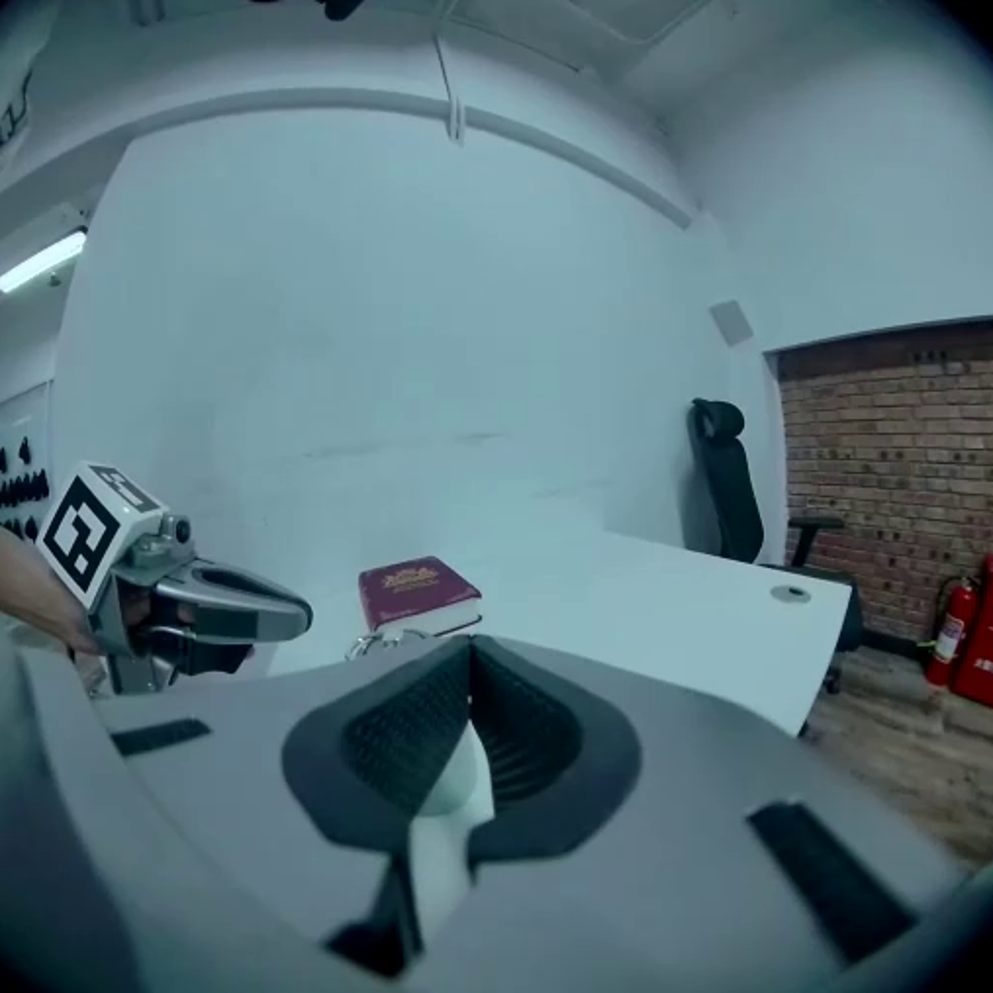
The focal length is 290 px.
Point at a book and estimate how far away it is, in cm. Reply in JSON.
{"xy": [420, 594], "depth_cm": 44.4}
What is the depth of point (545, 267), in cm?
72.7
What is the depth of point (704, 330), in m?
1.053
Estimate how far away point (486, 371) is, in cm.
67.5
